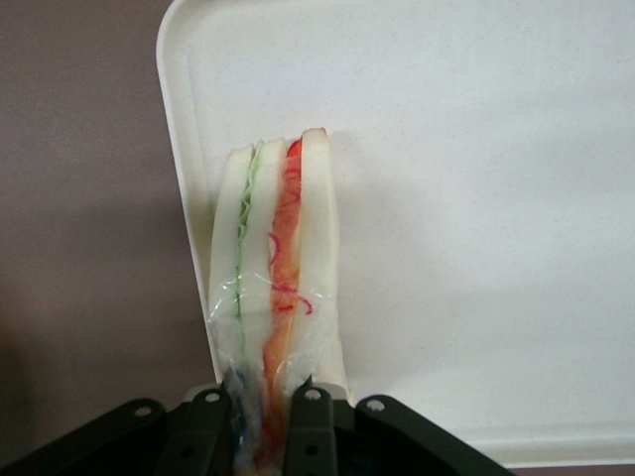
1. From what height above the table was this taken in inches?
About 8.0 in
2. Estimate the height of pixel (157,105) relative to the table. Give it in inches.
About 0.0 in
